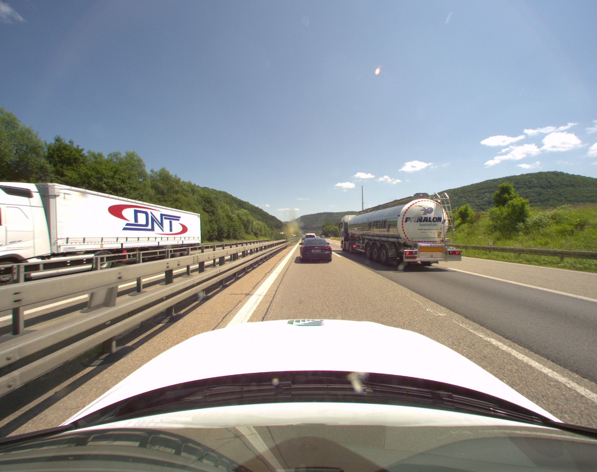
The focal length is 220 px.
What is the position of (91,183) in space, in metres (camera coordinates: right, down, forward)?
(-24.92, -6.00, 26.35)

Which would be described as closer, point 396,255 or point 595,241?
point 396,255

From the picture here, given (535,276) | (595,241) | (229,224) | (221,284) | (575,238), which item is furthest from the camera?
(229,224)

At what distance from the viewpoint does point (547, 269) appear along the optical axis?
30.8 feet

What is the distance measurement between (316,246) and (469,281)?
6.87 metres

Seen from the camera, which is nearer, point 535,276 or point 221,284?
point 221,284

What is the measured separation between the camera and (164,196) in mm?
44272

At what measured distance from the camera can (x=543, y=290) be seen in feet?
19.6

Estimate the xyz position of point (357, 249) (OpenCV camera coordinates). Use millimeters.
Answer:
(4430, 1201, 17940)

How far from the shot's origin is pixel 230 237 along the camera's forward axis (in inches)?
2848

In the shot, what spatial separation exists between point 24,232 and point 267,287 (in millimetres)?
9747

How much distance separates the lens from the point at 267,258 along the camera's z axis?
1486 centimetres

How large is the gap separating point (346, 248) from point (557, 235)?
1404cm

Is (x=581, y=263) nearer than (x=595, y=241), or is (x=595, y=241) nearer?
(x=581, y=263)

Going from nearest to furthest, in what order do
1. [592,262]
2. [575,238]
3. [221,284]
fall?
[221,284] < [592,262] < [575,238]

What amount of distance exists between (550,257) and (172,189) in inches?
2165

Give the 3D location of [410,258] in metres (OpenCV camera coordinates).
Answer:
(4.15, 0.89, 8.58)

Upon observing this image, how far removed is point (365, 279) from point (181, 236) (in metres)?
17.5

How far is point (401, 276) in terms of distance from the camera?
26.8 feet

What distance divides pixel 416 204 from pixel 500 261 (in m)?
7.28

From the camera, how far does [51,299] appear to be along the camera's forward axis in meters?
2.10

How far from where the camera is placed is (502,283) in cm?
686

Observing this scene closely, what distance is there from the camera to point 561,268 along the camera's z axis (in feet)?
31.6
